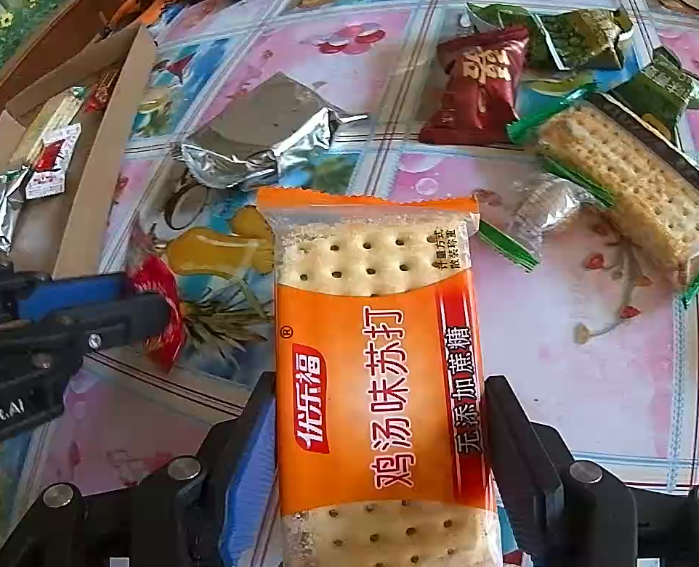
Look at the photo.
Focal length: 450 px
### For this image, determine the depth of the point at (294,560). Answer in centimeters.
Around 9 cm.

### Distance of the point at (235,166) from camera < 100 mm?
nope

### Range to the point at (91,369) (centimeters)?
Around 21 cm.

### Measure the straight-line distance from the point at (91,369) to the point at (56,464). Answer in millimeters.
59 mm

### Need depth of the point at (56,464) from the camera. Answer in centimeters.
Approximately 19 cm.

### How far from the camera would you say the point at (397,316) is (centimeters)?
The camera is 12 cm from the point at (397,316).

